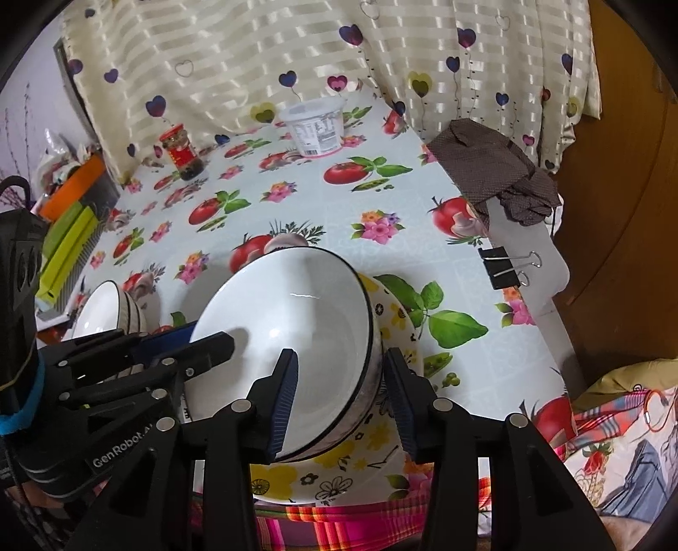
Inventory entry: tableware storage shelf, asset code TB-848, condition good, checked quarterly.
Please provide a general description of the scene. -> A black gripper reaches over a table covered with a cloth printed with fruit and flowers, where dishes, a jar and a plastic tub are placed. A pale curtain with heart-shaped balloon patterns hangs behind the table. Fabrics and a brown wooden surface are visible on the right.
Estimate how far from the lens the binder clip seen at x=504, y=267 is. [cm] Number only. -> 22.3
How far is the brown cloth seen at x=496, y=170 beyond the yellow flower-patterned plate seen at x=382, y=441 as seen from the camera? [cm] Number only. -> 36.2
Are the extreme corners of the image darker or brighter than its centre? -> Darker
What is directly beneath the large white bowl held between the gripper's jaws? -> A plate with yellow flowers
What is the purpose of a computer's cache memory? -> Cache memory stores frequently used data so that the processor can access it more quickly.
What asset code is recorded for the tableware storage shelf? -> TB-848
